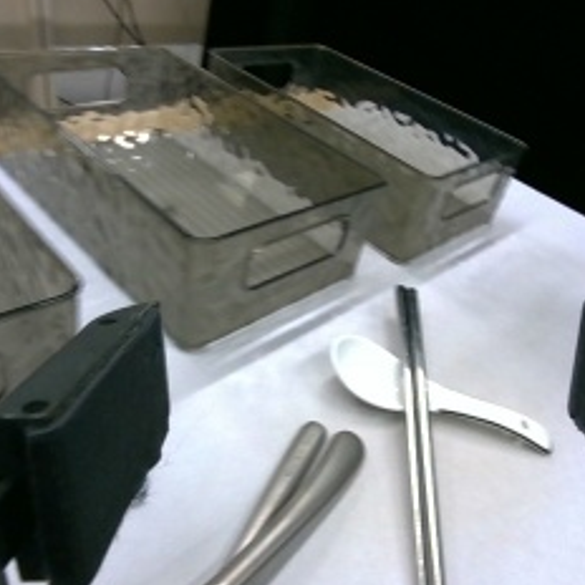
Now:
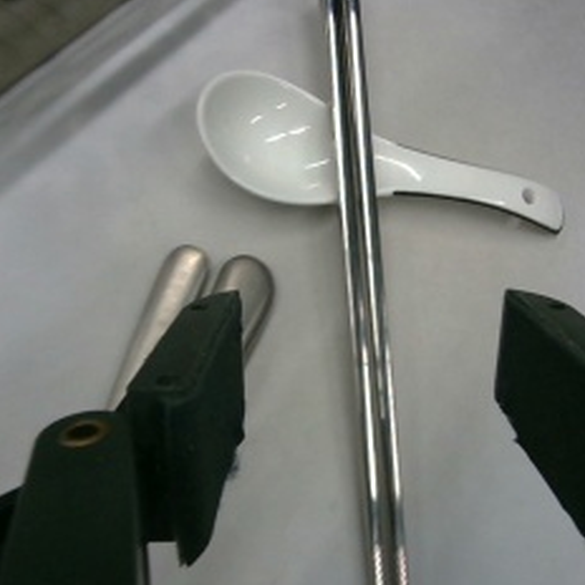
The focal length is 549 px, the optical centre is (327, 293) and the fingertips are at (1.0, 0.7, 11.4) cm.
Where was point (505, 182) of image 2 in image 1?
[510, 415]
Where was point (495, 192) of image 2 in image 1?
[504, 419]
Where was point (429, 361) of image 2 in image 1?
[463, 515]
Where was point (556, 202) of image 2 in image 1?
[545, 433]
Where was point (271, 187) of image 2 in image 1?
[367, 395]
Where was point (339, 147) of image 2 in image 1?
[407, 381]
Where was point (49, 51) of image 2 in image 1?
[250, 320]
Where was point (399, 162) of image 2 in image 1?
[443, 395]
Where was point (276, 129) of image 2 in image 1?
[371, 369]
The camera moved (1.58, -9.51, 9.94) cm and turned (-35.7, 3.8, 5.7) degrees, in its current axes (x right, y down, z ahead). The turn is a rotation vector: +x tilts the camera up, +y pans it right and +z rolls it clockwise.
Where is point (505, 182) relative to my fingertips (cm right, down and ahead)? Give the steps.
Match in image 1: (510, 415)
Lens distortion: small
Corrected for the turn = (510, 415) rotated by (35.7, -3.8, -5.7) degrees = (474, 41)
Parallax in y = 41 - 182 = -141 px
Pixels from centre = 41 - 293 = -252 px
Depth = (focal length · move down - pixels from centre · move ahead) / parallax = (549 · (-9.51) - (-252) · 9.94) / (-141) = (-5220.99 - (-2504.88)) / (-141) = -2716.11 / (-141) = 19.3 cm
Right of the camera = (x - centre x) · depth / focal length = (505 - 327) · 19.3 / 549 = 6.3 cm
Down from the camera = (y - centre y) · depth / focal length = (182 - 293) · 19.3 / 549 = -3.9 cm
Offset = (right, down, depth) - fingertips = (6.3, -3.9, 19.3) - (1.0, 0.7, 11.4) = (5.3, -4.6, 7.9) cm
Is that point where the fingertips would close? no
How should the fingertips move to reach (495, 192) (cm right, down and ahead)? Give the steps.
Match in image 1: (504, 419)
Lens distortion: small
Corrected for the turn = (504, 419) rotated by (35.7, -3.8, -5.7) degrees = (468, 46)
Parallax in y = 46 - 192 = -146 px
Pixels from centre = 46 - 293 = -247 px
Depth = (focal length · move down - pixels from centre · move ahead) / parallax = (549 · (-9.51) - (-247) · 9.94) / (-146) = (-5220.99 - (-2455.18)) / (-146) = -2765.81 / (-146) = 18.9 cm
Right of the camera = (x - centre x) · depth / focal length = (495 - 327) · 18.9 / 549 = 5.8 cm
Down from the camera = (y - centre y) · depth / focal length = (192 - 293) · 18.9 / 549 = -3.5 cm
Offset = (right, down, depth) - fingertips = (5.8, -3.5, 18.9) - (1.0, 0.7, 11.4) = (4.8, -4.2, 7.5) cm
Is that point where the fingertips would close? no
